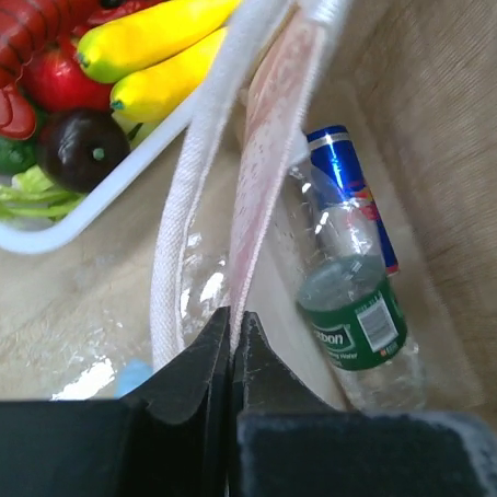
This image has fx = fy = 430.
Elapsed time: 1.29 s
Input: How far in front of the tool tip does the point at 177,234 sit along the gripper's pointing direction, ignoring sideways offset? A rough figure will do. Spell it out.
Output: Two centimetres
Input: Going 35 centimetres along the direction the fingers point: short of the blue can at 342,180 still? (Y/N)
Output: N
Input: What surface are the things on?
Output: They are on a tan, brownish surface that looks like fabric or paper.
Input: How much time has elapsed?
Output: The elapsed time is 1.29 s.
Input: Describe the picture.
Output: A gripper holds the edge of a white-trimmed fabric item beside a clear bottle with a green label, a blue can, and a white container of colourful produce-like items.
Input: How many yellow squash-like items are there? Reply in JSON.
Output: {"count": 2}
